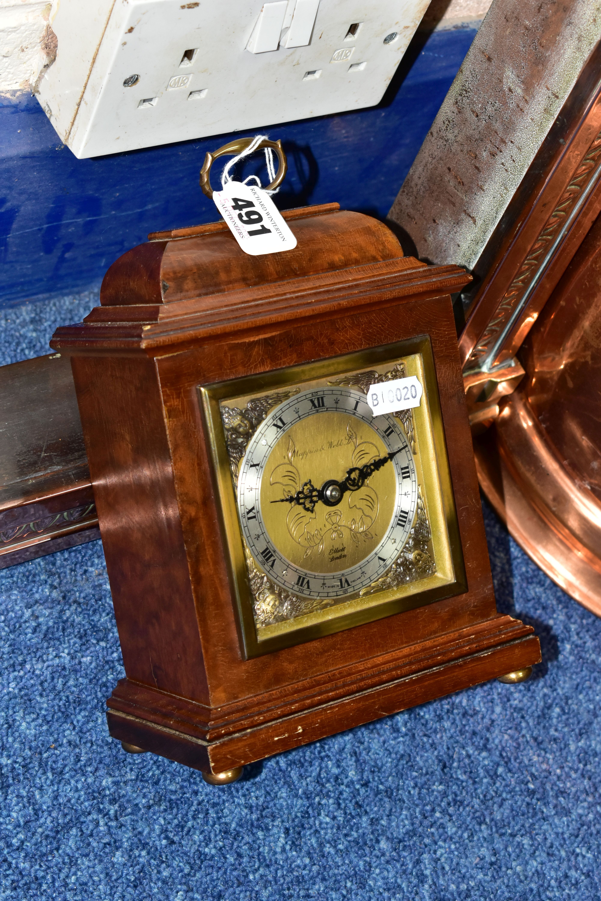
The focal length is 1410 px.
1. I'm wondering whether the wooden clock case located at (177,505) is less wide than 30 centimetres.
Yes
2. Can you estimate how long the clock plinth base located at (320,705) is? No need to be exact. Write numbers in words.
Eighteen centimetres
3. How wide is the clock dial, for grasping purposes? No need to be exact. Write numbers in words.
Nine centimetres
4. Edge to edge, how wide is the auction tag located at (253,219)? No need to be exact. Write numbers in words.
Two centimetres
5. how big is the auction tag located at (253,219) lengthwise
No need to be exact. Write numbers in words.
Four centimetres
